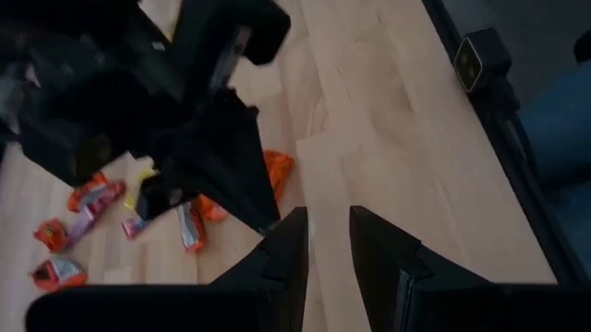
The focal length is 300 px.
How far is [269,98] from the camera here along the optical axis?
395mm

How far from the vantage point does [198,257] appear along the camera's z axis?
34.4cm

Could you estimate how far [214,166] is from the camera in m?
0.180

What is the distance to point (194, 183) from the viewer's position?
194 mm

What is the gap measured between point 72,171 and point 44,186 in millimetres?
417

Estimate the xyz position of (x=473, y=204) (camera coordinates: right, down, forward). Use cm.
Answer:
(16.6, 3.4, 28.0)

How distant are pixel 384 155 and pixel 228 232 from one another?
0.196m

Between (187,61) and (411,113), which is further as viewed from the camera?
(411,113)

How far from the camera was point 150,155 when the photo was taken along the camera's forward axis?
0.198 m

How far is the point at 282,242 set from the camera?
76mm

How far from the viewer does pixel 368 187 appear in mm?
315

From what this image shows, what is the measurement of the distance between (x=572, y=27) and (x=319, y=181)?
140.4cm

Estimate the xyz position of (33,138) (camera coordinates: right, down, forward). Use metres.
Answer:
(-0.132, -0.015, 0.148)

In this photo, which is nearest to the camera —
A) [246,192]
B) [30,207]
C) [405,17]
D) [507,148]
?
[246,192]

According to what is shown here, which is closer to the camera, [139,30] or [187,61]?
[187,61]

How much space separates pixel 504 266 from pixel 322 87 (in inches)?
10.53

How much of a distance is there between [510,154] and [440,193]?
2.93 inches

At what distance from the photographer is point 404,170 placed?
31.0cm

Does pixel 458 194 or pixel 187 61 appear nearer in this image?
pixel 187 61

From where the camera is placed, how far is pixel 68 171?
6.08 inches

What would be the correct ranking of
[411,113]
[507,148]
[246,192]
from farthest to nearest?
[411,113]
[507,148]
[246,192]

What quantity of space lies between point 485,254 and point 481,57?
0.179 metres

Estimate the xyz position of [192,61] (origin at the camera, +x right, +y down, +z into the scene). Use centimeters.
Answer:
(-5.1, -5.2, 14.4)
